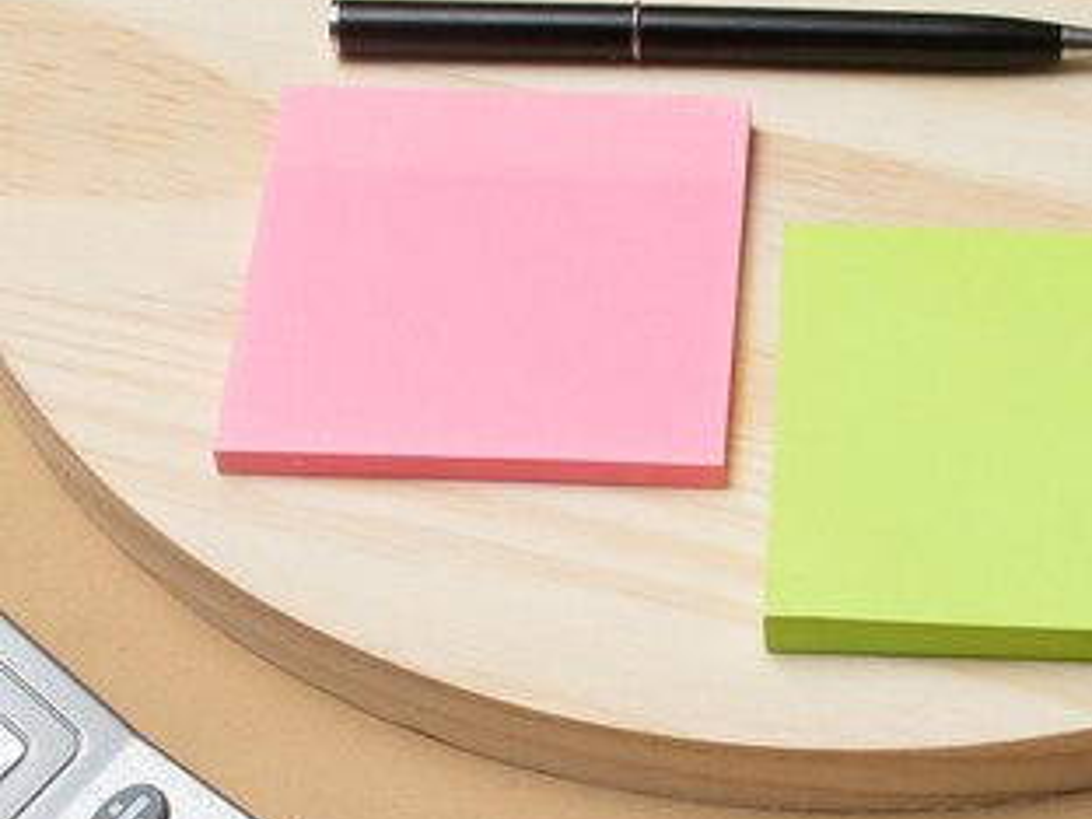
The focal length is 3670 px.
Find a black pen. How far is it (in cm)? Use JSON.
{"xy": [708, 36], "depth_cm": 59.0}
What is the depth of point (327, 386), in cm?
55.0
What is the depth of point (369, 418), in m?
0.547
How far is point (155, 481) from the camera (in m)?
0.549
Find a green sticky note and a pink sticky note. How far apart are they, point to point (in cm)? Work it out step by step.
Green sticky note: at (1030, 446), depth: about 54.1 cm
Pink sticky note: at (491, 285), depth: about 56.0 cm
Gap across the image: about 8.5 cm
Depth gap = 56.0 - 54.1 = 1.9 cm
Straight-line distance = sqrt(gap across the image^2 + depth gap^2) = sqrt(8.5^2 + 1.9^2) = 8.7 cm
